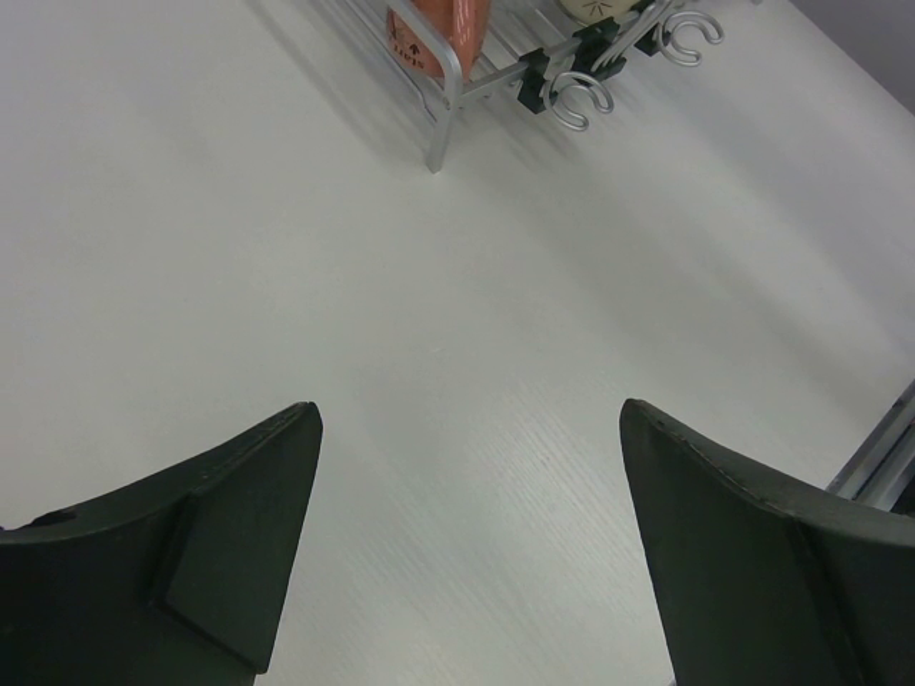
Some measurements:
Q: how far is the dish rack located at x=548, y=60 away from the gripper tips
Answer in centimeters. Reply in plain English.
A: Close to 31.2 centimeters.
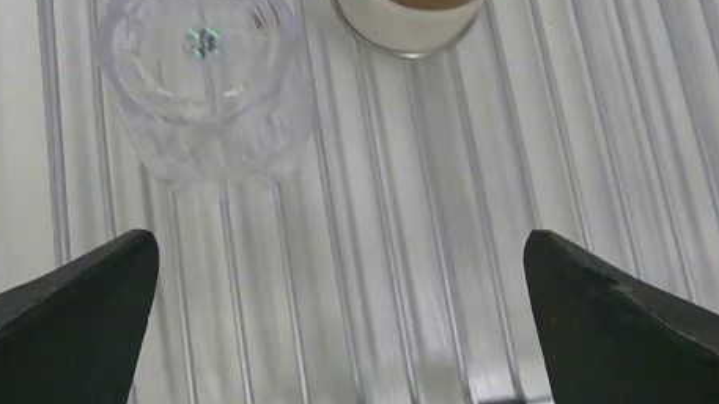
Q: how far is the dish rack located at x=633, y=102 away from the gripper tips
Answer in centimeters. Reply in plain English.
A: Close to 26.6 centimeters.
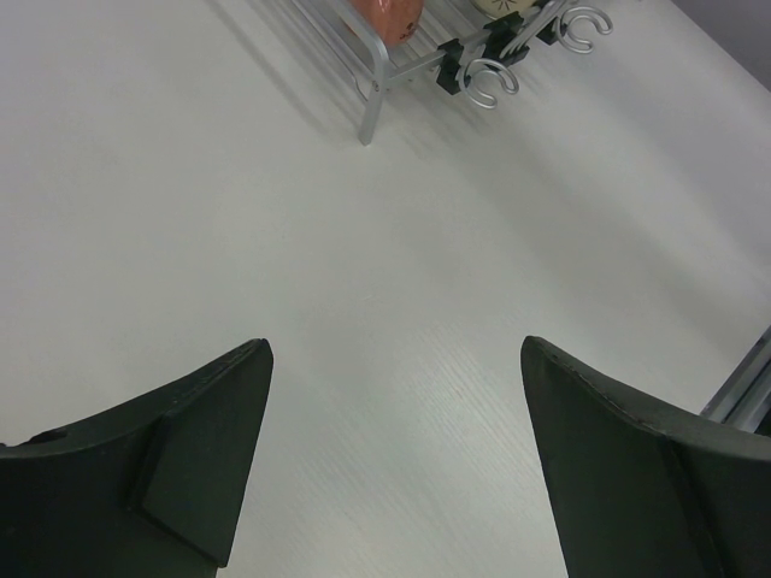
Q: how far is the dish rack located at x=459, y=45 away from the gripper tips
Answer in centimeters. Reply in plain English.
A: Close to 30.8 centimeters.
